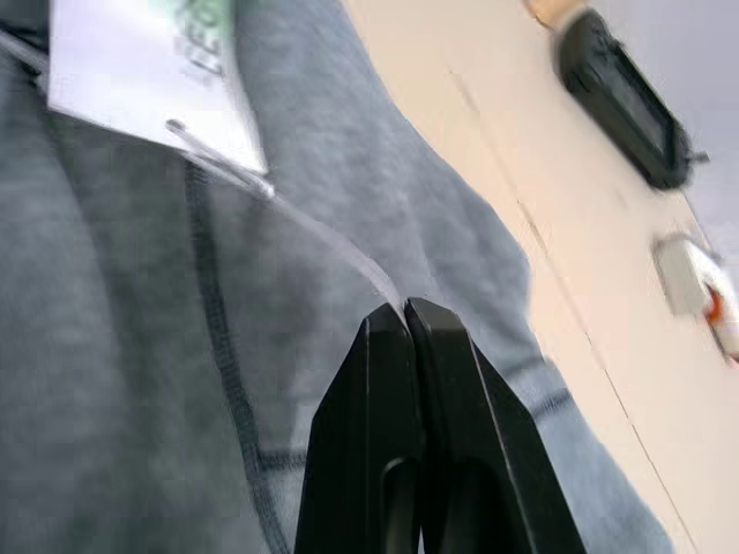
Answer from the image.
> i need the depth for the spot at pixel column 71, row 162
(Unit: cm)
Looks like 10.8 cm.
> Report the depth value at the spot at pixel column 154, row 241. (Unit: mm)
Roughly 115 mm.
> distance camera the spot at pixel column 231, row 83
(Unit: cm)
The depth is 14.1 cm.
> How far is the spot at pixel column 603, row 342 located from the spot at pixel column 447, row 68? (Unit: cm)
Around 19.9 cm, point to point.
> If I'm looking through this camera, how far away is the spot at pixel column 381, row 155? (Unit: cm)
17.7 cm or so.
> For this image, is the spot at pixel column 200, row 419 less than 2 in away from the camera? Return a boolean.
False
